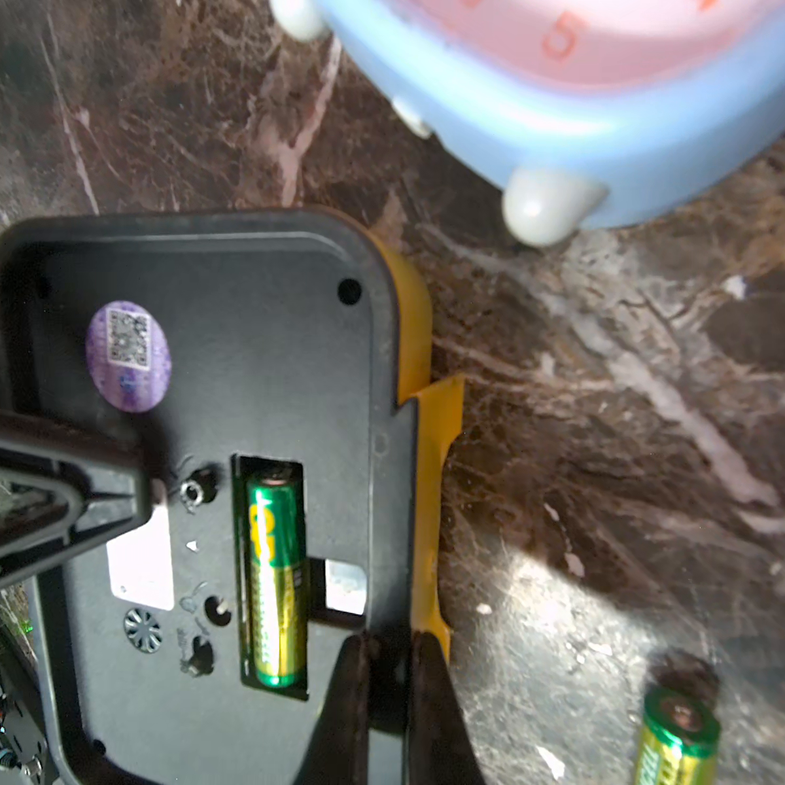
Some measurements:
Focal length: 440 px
Query: For alignment with the green battery near (679, 740), would you move the gripper left or right?
Options: left | right
Result: right
